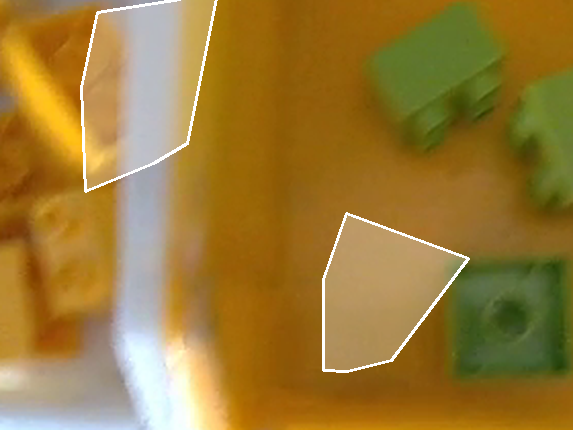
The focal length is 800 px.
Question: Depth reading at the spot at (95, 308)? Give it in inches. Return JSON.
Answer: {"estimate_in": 8.6}

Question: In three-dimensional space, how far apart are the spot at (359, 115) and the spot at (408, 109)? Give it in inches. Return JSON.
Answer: {"estimate_in": 1.4}

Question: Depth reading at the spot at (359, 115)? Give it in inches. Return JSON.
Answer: {"estimate_in": 9.4}

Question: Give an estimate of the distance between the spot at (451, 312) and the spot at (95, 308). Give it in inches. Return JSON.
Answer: {"estimate_in": 3.7}

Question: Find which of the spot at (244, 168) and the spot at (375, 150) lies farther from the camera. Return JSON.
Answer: {"estimate": "spot at (375, 150)"}

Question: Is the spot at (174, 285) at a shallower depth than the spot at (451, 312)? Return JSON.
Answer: {"estimate": true}

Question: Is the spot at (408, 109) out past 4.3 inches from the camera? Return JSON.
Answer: {"estimate": true}

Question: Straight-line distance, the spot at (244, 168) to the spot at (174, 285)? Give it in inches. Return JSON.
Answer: {"estimate_in": 1.6}

